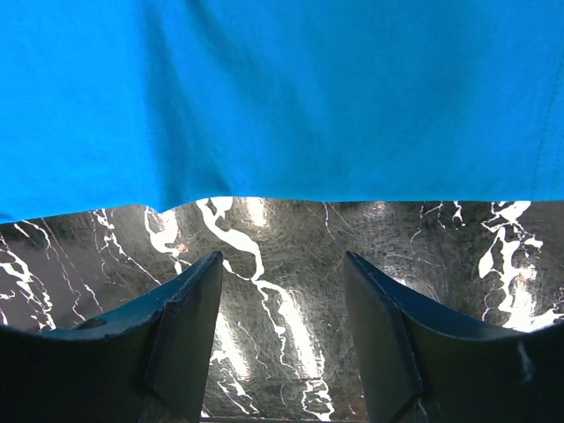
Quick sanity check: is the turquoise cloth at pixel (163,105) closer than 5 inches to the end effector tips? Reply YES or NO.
YES.

